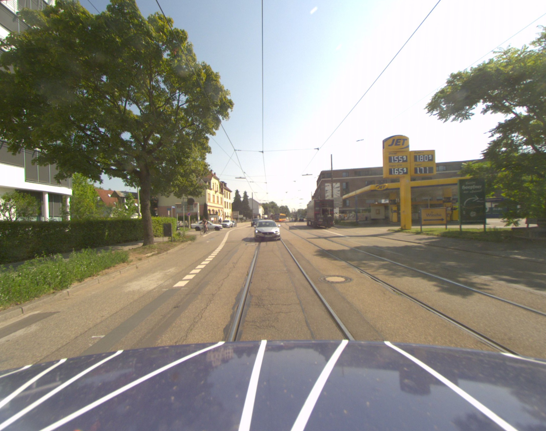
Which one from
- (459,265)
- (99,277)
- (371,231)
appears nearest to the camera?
(99,277)

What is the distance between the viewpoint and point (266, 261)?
922 centimetres

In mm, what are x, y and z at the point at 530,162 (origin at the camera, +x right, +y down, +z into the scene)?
(14215, -2933, 13926)

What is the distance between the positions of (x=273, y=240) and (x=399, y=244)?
26.0 feet

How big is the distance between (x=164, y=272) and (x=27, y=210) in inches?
546

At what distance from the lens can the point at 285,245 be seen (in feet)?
47.0

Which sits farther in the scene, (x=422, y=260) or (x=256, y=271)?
(x=422, y=260)

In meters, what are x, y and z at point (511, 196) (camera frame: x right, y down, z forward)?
(14.94, -1.15, 15.70)

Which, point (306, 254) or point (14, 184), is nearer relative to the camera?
point (306, 254)

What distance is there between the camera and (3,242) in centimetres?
825

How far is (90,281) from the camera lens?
6.37m

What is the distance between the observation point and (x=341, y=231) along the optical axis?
2519 centimetres

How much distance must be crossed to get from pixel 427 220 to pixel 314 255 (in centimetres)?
1212

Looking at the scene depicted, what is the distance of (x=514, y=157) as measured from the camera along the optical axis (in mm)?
14696

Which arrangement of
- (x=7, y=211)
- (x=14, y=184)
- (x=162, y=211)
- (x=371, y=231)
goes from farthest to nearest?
(x=162, y=211)
(x=371, y=231)
(x=14, y=184)
(x=7, y=211)

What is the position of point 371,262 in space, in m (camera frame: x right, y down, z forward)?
(3.42, 1.65, 8.44)

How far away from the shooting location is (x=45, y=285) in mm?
5230

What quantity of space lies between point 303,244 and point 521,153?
512 inches

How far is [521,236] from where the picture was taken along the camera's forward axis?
506 inches

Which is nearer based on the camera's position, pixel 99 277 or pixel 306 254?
pixel 99 277

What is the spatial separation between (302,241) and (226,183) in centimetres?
6651

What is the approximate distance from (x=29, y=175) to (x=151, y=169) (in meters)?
12.4

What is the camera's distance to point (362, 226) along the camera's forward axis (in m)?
31.3
